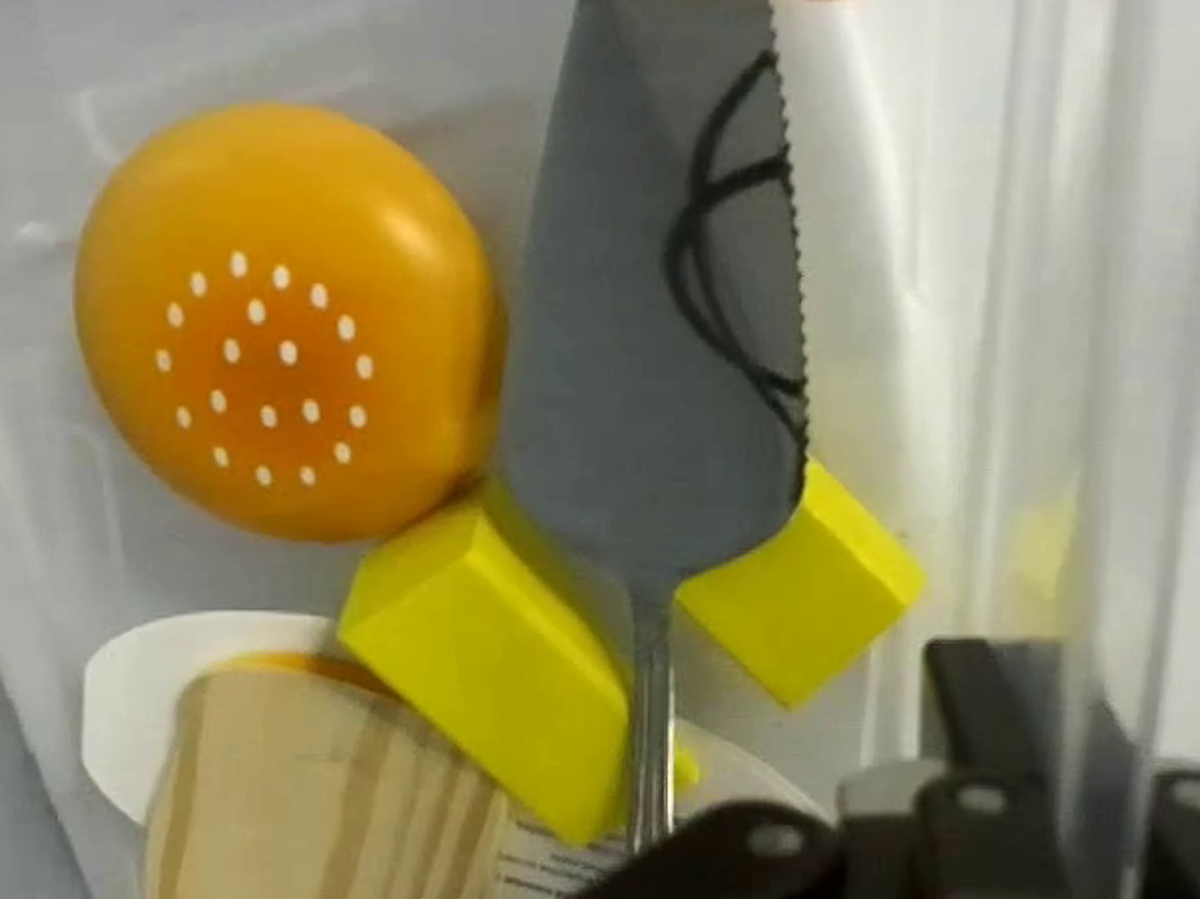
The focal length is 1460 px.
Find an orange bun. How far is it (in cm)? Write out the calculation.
Location: (290, 321)
Edge pixels: (267, 533), (309, 111)
Apparent size = √((309 - 267)² + (533 - 111)²) = 424 px
Real size ≈ 6.7 cm
Depth = focal length × real size / apparent size = 1460 × 6.7 / 424 = 23.1 cm
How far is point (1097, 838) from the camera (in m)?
0.14
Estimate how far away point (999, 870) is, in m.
0.12
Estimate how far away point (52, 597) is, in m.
0.30
